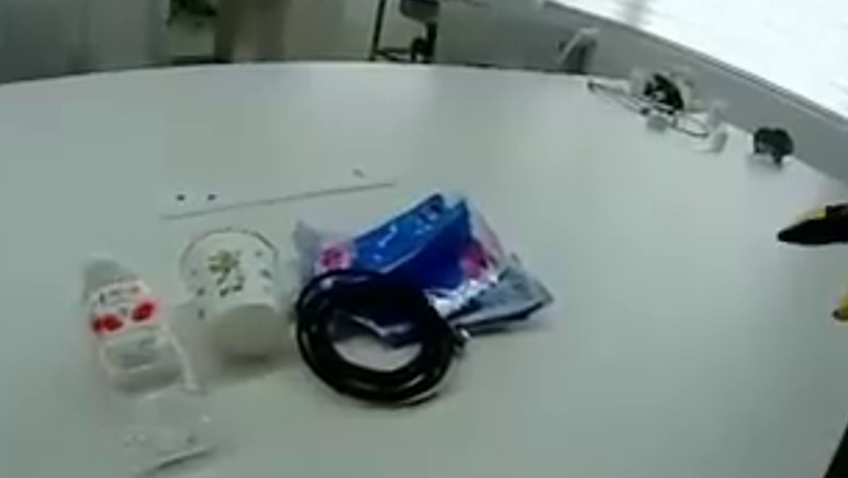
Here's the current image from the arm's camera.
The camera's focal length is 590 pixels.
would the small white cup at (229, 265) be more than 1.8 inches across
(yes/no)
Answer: Yes
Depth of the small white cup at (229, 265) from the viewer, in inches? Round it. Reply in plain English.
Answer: The depth is 16 inches.
